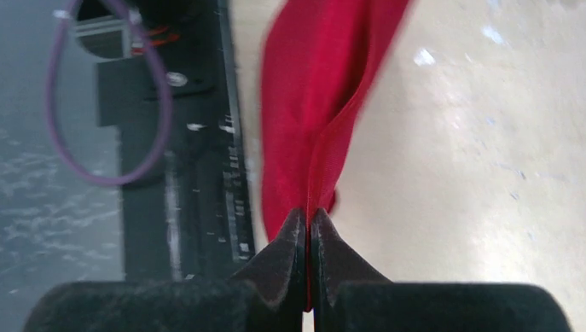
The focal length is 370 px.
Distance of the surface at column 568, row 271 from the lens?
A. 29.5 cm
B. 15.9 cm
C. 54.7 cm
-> A
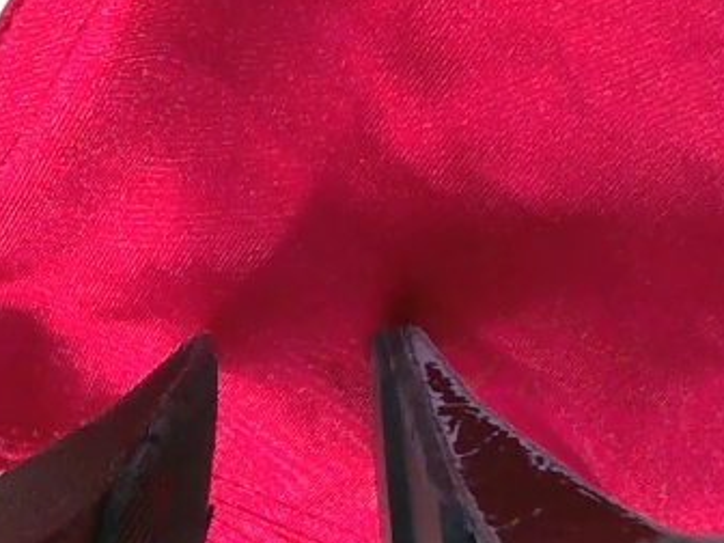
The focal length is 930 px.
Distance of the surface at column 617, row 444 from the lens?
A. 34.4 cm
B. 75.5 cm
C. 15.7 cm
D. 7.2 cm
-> C
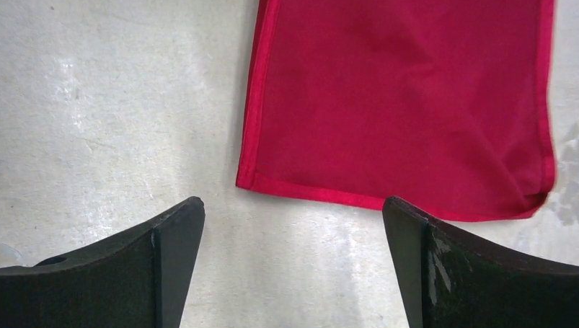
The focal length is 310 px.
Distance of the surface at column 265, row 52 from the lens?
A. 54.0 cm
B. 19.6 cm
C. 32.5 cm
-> B
